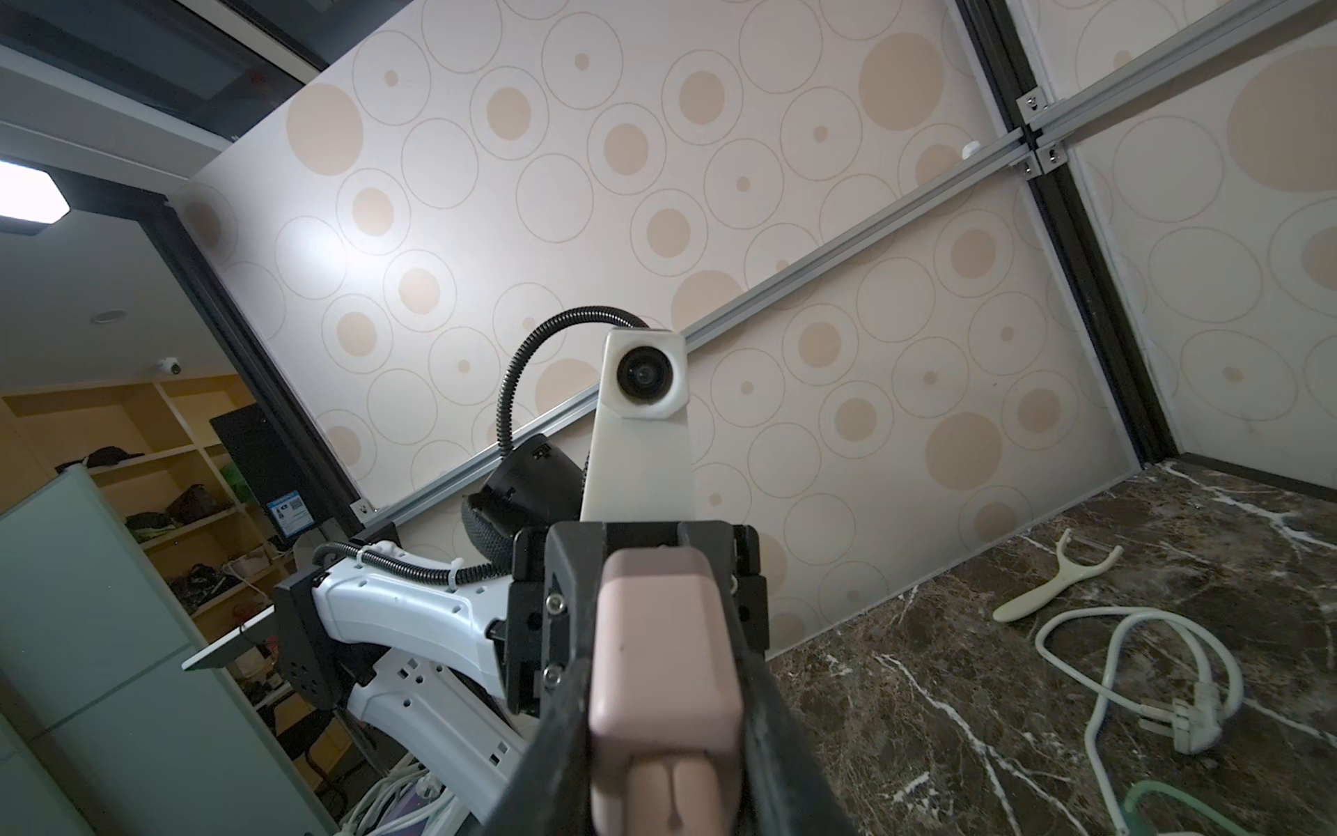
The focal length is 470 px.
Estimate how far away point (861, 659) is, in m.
0.566
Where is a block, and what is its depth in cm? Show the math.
Location: (666, 629)
Edges: (590, 691), (741, 691)
Size in pixels = 741 - 590 = 151 px
Physical size ≈ 2.5 cm
Distance from the camera = focal length · physical size / size in pixels = 470 · 2.5 / 151 = 7.8 cm
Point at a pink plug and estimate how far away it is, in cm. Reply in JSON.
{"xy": [673, 789], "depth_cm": 6.8}
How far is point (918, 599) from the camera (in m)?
0.601
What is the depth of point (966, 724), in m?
0.439
